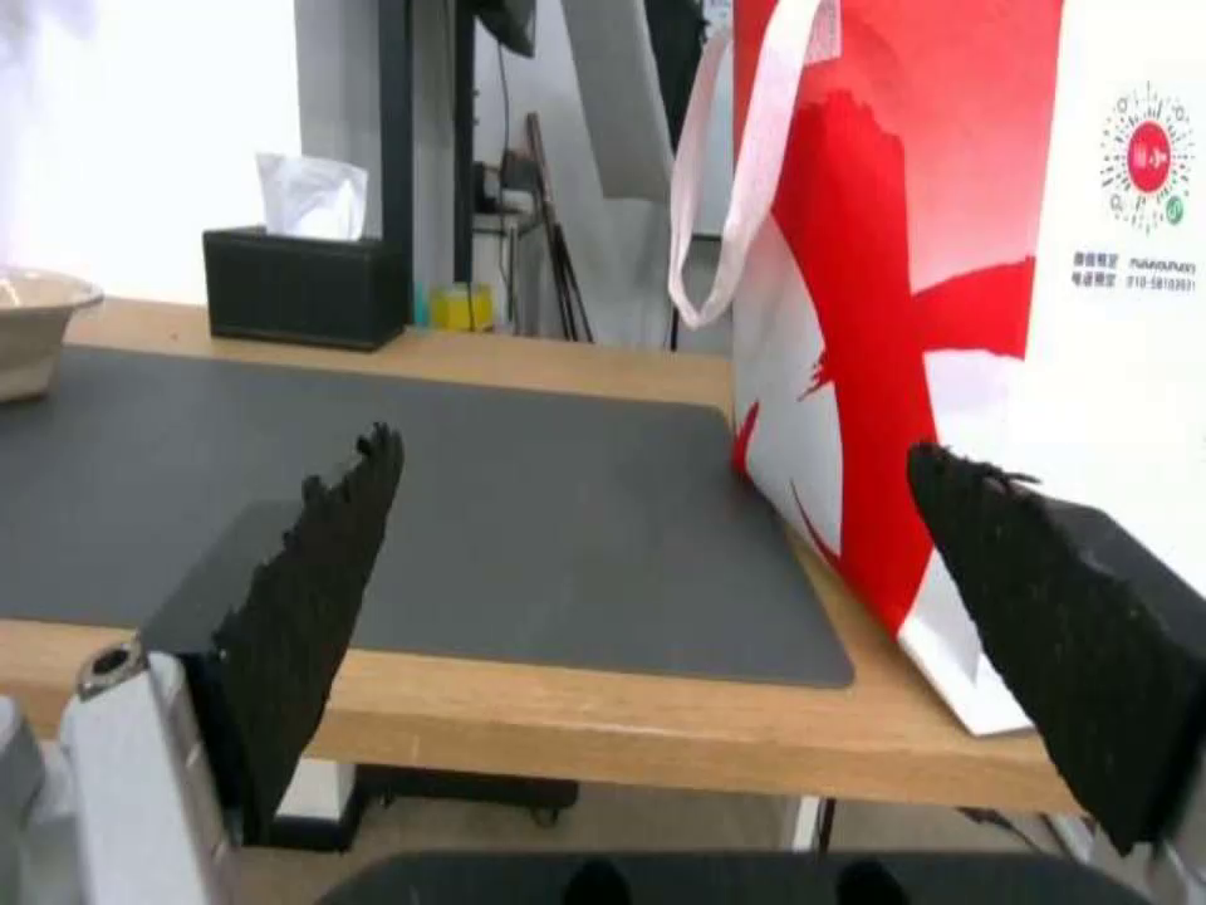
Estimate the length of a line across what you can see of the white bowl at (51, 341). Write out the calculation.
Real size: about 9.3 cm
Opposite edges: (51, 273), (51, 382)
Apparent size = 382 - 273 = 109 px
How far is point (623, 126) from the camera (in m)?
1.878
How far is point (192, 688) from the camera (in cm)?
7.0
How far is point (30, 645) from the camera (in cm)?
28.2
